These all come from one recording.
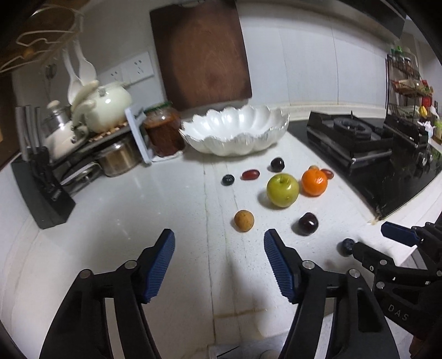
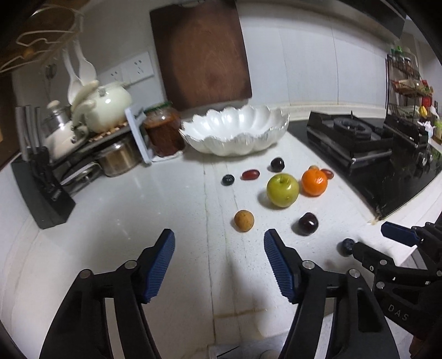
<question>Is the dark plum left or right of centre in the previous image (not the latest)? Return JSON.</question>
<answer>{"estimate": "right"}</answer>
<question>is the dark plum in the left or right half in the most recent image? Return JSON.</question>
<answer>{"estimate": "right"}</answer>
